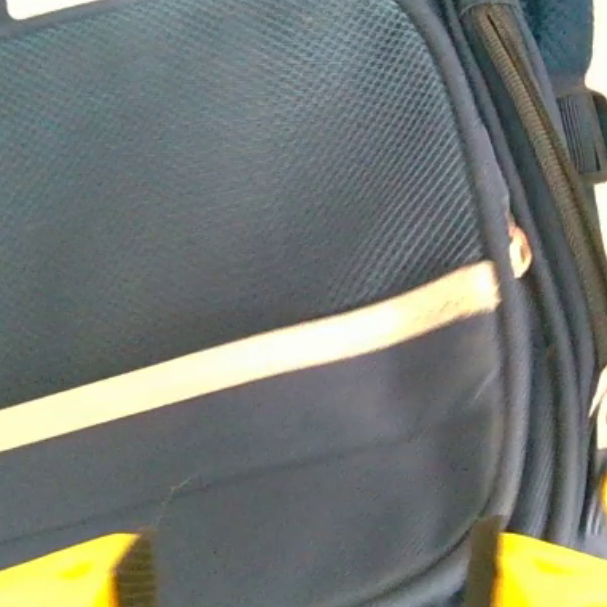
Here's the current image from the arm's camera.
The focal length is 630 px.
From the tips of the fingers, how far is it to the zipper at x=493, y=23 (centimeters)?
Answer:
16.0
